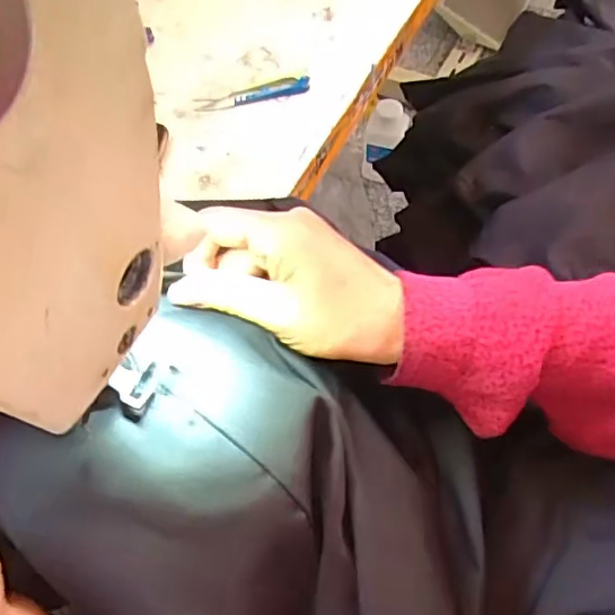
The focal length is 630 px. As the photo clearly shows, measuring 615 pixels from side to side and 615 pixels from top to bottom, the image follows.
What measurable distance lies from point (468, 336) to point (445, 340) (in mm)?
12

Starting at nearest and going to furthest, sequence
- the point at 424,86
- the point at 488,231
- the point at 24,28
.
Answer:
1. the point at 24,28
2. the point at 488,231
3. the point at 424,86

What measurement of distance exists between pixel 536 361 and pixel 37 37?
274 millimetres

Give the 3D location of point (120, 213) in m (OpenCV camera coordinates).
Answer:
(-0.048, -0.024, 0.159)

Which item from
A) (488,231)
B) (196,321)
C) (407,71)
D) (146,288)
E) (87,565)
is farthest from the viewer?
(407,71)

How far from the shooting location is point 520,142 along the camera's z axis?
740 mm

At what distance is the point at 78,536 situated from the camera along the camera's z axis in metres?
0.247

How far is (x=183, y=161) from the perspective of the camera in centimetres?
52.8

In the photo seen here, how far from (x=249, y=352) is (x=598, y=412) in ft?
0.672

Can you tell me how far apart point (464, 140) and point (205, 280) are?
0.570 metres

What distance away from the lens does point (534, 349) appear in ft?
1.036

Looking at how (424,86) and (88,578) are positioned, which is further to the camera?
(424,86)

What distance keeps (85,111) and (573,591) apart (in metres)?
0.377

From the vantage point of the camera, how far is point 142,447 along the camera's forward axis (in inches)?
10.40

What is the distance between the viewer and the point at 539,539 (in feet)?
1.338

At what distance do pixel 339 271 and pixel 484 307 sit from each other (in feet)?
0.247

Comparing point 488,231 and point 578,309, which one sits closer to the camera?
point 578,309

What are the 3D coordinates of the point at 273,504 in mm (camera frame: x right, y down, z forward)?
(-14, 80, 261)

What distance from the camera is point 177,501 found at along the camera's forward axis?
0.254 m

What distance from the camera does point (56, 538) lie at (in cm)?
24.6

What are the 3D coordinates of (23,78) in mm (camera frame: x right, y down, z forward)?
(-51, -41, 111)

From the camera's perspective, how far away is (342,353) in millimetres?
320

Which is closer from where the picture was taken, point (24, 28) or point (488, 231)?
point (24, 28)
